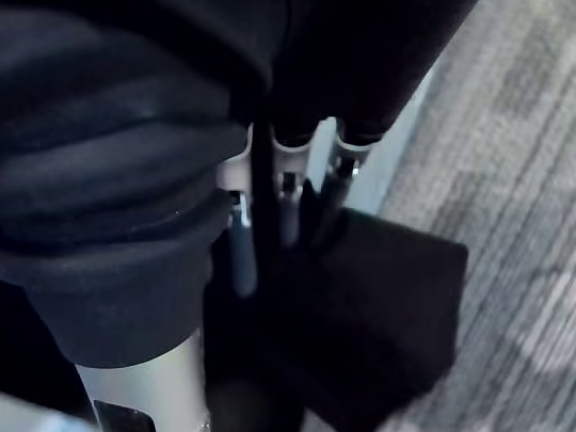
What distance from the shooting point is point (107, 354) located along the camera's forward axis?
57mm

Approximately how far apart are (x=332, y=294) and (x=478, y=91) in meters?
0.23

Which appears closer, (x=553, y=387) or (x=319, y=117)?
(x=319, y=117)

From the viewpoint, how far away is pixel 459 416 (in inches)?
9.80

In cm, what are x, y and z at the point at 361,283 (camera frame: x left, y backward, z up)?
(-3.7, -16.4, -3.5)

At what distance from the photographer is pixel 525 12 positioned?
274 mm

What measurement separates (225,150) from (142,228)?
2.1 cm

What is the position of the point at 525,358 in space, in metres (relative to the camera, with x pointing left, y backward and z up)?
(-0.172, -0.235, -0.104)

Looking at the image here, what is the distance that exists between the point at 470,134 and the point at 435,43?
9.10 inches

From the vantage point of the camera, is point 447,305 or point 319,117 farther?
point 447,305

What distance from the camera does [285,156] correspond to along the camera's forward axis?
12.9 cm

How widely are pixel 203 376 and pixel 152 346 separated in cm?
2.2

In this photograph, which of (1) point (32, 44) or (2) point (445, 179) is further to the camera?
(2) point (445, 179)

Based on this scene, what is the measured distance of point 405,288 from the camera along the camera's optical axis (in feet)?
0.56

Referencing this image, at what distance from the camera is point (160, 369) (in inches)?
2.39

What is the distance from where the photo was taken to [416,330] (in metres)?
0.18

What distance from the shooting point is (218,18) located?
2.02 inches
